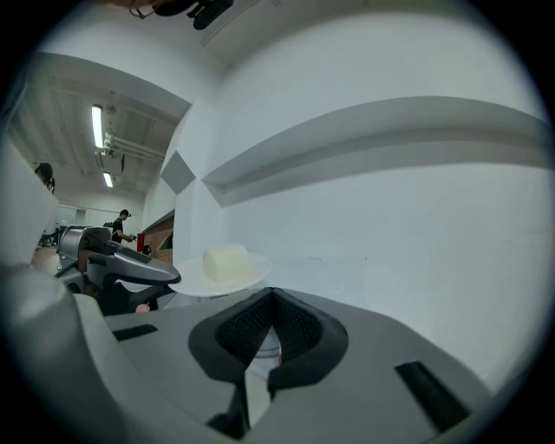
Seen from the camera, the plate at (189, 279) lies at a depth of 13.7 centimetres.
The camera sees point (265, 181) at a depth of 63.0 centimetres.
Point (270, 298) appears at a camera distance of 9.9 centimetres.
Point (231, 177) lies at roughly 73.0 centimetres from the camera.
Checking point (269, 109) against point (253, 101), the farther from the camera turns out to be point (253, 101).
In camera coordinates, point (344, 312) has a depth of 6.5 centimetres.
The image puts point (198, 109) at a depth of 68.4 centimetres.
